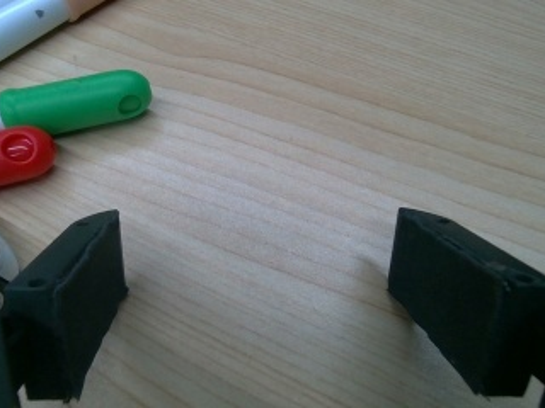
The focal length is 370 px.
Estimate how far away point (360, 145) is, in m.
0.130
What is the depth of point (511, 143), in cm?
13.1
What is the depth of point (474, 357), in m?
0.066
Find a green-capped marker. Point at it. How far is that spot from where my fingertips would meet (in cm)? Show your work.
Where the fingertips would meet: pixel (253, 232), depth ≈ 11.2 cm
Green-capped marker: pixel (103, 97), depth ≈ 12.1 cm
Ahead = object depth - fingertip depth = 12.1 - 11.2 = 0.9 cm
Right of the fingertips ≈ -4.9 cm
Down from the fingertips ≈ -4.4 cm
Distance = √(ahead² + right² + down²) = √(0.9² + (-4.9)² + (-4.4)²) = 6.6 cm
